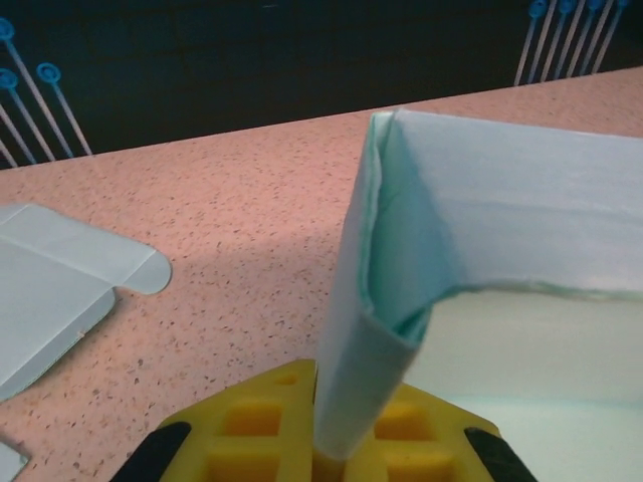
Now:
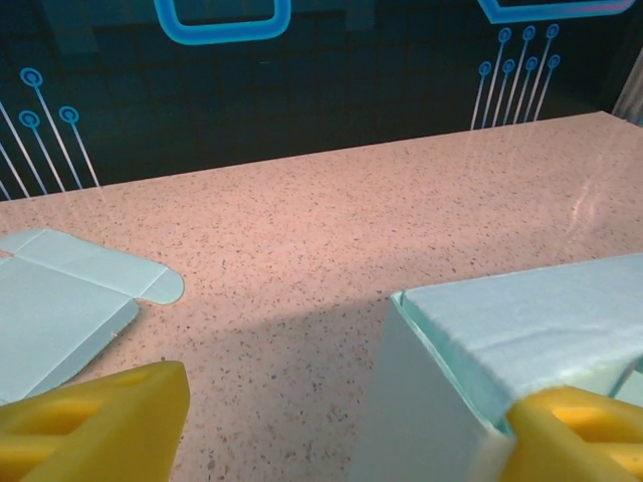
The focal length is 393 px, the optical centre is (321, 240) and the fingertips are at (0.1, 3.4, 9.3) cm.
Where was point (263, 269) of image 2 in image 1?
[263, 253]
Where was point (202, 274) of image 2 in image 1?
[193, 259]
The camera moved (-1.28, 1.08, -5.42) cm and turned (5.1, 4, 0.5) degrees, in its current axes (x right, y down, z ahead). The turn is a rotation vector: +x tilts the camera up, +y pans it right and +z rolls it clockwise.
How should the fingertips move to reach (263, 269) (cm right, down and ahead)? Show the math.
In image 1: (263, 253)
Lens distortion: small
Corrected for the turn = (263, 253) rotated by (-5.1, -4, -0.5) degrees = (234, 289)
Parallax in x = 234 - 263 = -29 px
Pixels from centre = 234 - 321 = -87 px
Depth = (focal length · move right - pixels from centre · move ahead) / parallax = (393 · (-1.28) - (-87) · (-5.42)) / (-29) = (-503.04 - 471.54) / (-29) = -974.58 / (-29) = 33.6 cm
Right of the camera = (x - centre x) · depth / focal length = (263 - 321) · 33.6 / 393 = -5.0 cm
Down from the camera = (y - centre y) · depth / focal length = (269 - 240) · 33.6 / 393 = 2.5 cm
From the fingertips = (right, down, depth) - fingertips = (-5.0, 2.5, 33.6) - (0.1, 3.4, 9.3) = (-5.1, -0.9, 24.3) cm
Between the fingers? no
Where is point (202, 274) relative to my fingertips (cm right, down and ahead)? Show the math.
In image 1: (193, 259)
Lens distortion: small
Corrected for the turn = (193, 259) rotated by (-5.1, -4, -0.5) degrees = (161, 297)
Parallax in x = 161 - 202 = -41 px
Pixels from centre = 161 - 321 = -160 px
Depth = (focal length · move right - pixels from centre · move ahead) / parallax = (393 · (-1.28) - (-160) · (-5.42)) / (-41) = (-503.04 - 867.2) / (-41) = -1370.24 / (-41) = 33.4 cm
Right of the camera = (x - centre x) · depth / focal length = (202 - 321) · 33.4 / 393 = -10.1 cm
Down from the camera = (y - centre y) · depth / focal length = (274 - 240) · 33.4 / 393 = 2.9 cm
From the fingertips = (right, down, depth) - fingertips = (-10.1, 2.9, 33.4) - (0.1, 3.4, 9.3) = (-10.2, -0.5, 24.1) cm
Between the fingers? no
